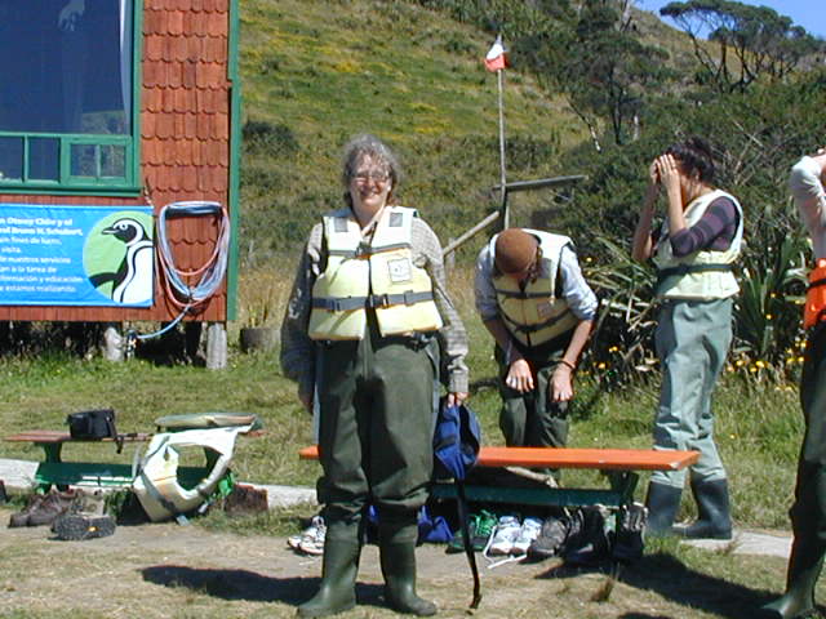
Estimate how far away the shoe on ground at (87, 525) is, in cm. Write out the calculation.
Endpoints: (51, 526), (116, 526)
Physical size: about 32.5 cm
Size in pixels = 116 - 51 = 65 px
Focal length: about 1400 px
Depth = focal length * physical size / size in pixels = 1400 * 32.5 / 65 = 700.0 cm
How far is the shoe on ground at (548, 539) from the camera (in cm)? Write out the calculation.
Endpoints: (563, 517), (539, 560)
Physical size: about 22.3 cm
Size in pixels = sqrt((563 - 539)^2 + (560 - 517)^2) = 49 px
Depth = focal length * physical size / size in pixels = 1400 * 22.3 / 49 = 637.1 cm
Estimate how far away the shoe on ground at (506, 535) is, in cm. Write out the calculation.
Endpoints: (511, 516), (496, 555)
Physical size: about 19.7 cm
Size in pixels = sqrt((511 - 496)^2 + (555 - 516)^2) = 42 px
Depth = focal length * physical size / size in pixels = 1400 * 19.7 / 42 = 656.7 cm
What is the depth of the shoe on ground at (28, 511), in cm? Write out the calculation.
Endpoints: (8, 527), (43, 495)
Physical size: about 24.9 cm
Size in pixels = sqrt((43 - 8)^2 + (527 - 495)^2) = 47 px
Depth = focal length * physical size / size in pixels = 1400 * 24.9 / 47 = 741.7 cm
